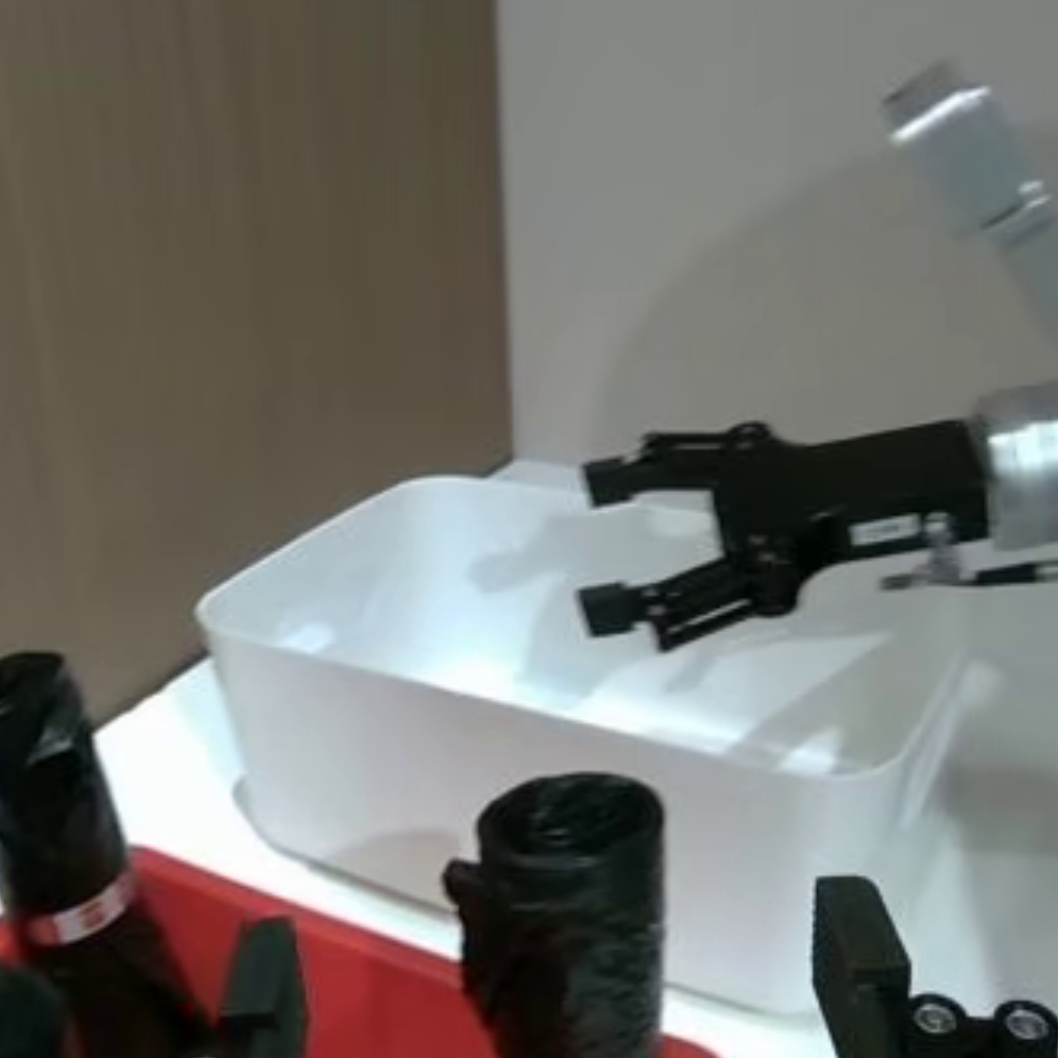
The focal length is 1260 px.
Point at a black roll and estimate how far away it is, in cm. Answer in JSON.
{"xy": [559, 897], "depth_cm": 29.1}
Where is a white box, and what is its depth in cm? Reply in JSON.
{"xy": [807, 782], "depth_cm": 40.9}
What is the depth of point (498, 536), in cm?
66.3
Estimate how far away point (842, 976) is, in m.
0.163
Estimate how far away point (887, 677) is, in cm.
59.3
